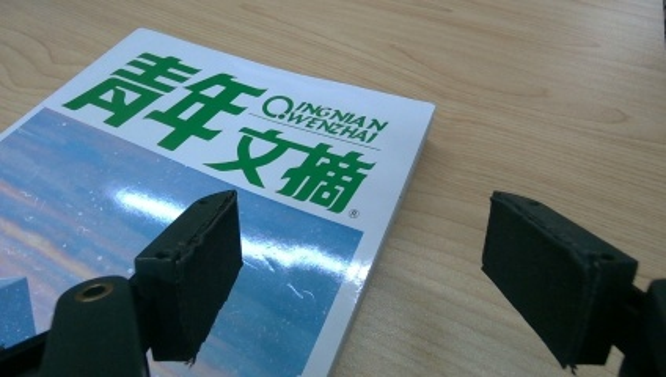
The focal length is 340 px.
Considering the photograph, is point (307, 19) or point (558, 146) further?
point (307, 19)

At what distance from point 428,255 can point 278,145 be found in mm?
81

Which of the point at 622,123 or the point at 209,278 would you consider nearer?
the point at 209,278

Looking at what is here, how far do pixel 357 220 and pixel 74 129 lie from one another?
14.3 cm

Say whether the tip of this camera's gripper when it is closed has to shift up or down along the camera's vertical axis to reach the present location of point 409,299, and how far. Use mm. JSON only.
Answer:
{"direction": "down", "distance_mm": 36}

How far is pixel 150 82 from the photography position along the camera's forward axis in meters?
0.18

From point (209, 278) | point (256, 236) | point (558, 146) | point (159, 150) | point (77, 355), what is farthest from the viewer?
point (558, 146)

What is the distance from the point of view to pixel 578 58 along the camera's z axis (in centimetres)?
21.3

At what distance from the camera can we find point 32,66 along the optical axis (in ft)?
0.70

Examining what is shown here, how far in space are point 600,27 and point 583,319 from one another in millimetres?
254

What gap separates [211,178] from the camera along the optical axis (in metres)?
0.15

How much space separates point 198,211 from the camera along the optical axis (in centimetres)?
8.3

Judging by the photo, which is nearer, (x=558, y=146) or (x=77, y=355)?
(x=77, y=355)

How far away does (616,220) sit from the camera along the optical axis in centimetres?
15.3

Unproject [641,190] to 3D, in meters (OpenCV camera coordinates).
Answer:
(0.148, 0.001, 0.161)

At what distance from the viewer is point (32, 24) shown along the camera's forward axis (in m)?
0.24

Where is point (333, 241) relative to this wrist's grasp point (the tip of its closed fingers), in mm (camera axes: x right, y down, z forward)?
(-8, 11, 14)

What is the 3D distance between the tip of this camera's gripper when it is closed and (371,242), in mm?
18

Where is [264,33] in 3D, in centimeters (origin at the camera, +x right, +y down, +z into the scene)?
(-4.5, -10.5, 22.9)

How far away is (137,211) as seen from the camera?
13.7cm

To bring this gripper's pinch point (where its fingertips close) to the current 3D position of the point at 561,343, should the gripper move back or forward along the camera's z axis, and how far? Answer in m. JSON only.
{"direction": "back", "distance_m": 0.043}

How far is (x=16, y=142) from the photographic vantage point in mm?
158

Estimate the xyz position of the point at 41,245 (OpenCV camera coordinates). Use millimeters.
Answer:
(-111, 22, 130)

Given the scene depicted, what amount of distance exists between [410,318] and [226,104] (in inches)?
5.09

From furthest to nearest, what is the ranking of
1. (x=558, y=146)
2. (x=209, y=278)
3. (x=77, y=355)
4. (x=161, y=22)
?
(x=161, y=22) > (x=558, y=146) > (x=209, y=278) > (x=77, y=355)

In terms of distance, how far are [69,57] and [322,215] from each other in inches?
8.24

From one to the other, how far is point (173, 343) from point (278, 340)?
0.158 feet
